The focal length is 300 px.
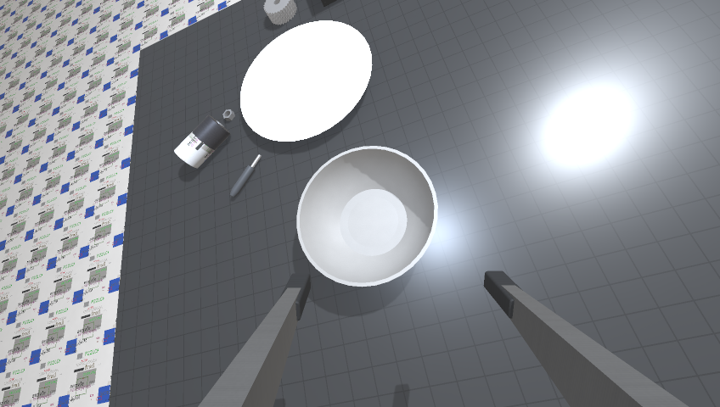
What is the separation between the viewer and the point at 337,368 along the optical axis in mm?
261

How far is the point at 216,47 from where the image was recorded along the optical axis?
1.490 ft

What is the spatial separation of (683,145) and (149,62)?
0.69 m

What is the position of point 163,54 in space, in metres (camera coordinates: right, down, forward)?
(-0.324, -0.245, 0.488)

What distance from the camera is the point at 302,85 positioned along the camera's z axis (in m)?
0.37

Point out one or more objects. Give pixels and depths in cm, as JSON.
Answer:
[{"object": "plate", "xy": [306, 80], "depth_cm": 37.4}, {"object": "nut", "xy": [228, 114], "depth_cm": 39.9}, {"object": "plug", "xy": [244, 178], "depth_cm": 34.7}, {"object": "gear", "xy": [280, 10], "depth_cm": 41.0}, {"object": "battery", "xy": [202, 142], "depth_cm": 35.9}, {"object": "bowl", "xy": [367, 216], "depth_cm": 29.4}]

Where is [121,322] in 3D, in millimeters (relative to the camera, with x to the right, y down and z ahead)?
(-276, 138, 343)

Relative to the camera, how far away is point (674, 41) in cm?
26.6

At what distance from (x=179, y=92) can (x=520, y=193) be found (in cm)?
47.9

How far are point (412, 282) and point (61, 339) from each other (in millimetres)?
1599

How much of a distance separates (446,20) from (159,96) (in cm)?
42.7

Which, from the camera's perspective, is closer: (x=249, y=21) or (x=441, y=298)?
(x=441, y=298)

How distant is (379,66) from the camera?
1.158 ft

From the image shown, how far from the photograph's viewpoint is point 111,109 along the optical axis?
1.56 meters

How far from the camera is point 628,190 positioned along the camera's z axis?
0.790 ft

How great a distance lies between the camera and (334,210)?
300 millimetres

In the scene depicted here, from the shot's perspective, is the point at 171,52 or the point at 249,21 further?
the point at 171,52
